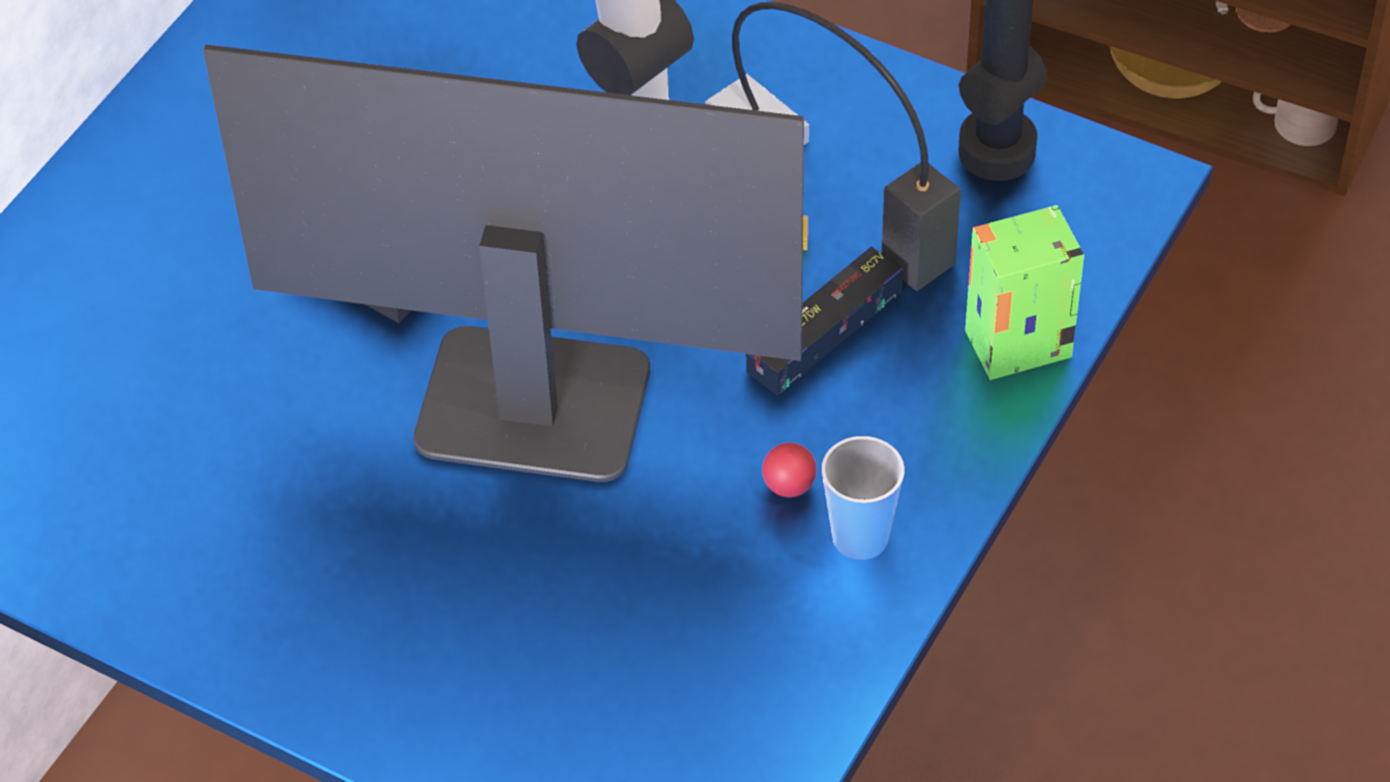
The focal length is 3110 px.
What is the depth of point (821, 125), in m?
3.395
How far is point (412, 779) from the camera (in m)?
2.899
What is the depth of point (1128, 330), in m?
4.336
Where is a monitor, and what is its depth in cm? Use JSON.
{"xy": [518, 235], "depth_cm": 293.8}
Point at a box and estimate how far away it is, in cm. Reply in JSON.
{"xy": [1024, 292], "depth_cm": 307.6}
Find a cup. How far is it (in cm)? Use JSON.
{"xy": [862, 494], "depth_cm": 304.9}
